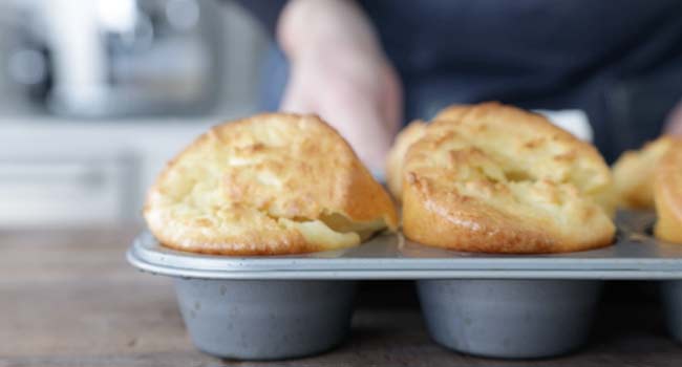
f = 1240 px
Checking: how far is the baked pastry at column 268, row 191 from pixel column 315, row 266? 41 millimeters
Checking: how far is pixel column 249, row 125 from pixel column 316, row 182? 46 millimeters
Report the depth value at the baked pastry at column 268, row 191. 427 millimeters
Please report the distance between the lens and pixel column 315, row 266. 399 millimeters
